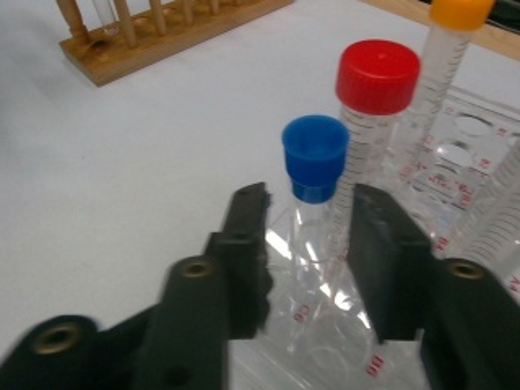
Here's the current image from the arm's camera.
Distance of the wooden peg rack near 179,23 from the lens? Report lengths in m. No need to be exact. ~0.34 metres
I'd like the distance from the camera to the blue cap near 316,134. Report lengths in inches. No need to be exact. ~3 inches
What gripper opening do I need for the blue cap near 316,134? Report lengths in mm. ~11 millimetres
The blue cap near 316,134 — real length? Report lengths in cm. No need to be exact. ~2 centimetres
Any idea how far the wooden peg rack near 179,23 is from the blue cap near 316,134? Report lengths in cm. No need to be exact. ~32 centimetres
